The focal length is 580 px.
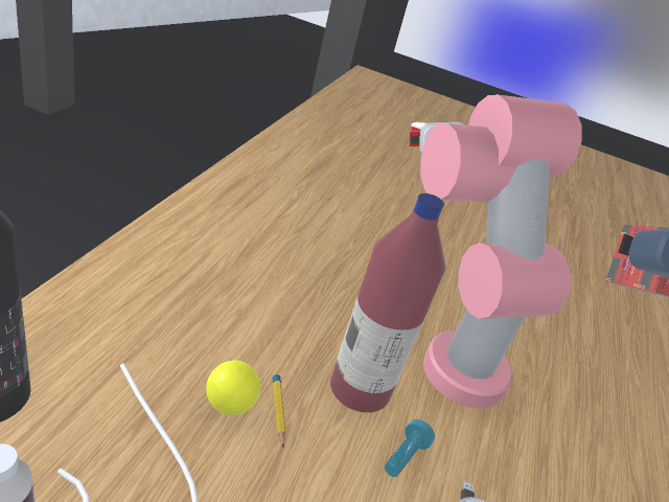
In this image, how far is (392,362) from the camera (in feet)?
2.403

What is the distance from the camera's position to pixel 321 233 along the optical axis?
1109 millimetres

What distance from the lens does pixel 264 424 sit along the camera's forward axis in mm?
735

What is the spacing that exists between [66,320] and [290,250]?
15.29 inches

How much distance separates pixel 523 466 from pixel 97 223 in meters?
1.752

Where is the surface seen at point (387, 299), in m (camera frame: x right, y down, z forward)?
(0.061, 0.056, 0.676)

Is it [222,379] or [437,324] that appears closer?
[222,379]

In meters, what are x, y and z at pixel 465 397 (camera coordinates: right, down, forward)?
(0.185, 0.207, 0.822)

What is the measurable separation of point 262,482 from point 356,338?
0.657 feet

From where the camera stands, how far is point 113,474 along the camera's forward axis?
2.094 feet

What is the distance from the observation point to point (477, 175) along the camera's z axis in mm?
717

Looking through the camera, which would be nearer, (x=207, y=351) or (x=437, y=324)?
(x=207, y=351)

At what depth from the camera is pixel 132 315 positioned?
2.729ft

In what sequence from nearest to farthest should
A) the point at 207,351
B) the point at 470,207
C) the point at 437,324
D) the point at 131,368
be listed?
the point at 131,368 → the point at 207,351 → the point at 437,324 → the point at 470,207

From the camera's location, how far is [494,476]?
0.750 m

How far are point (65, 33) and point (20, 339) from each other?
2.308 meters

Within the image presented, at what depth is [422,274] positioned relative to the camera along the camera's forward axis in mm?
654
